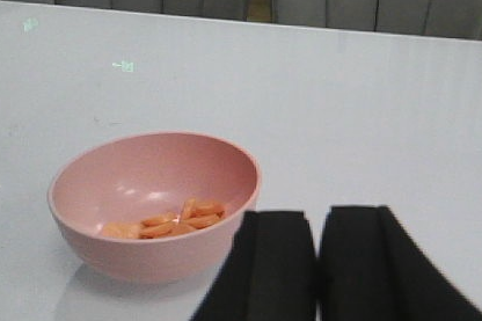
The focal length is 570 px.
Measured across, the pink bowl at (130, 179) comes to 12.5 centimeters.
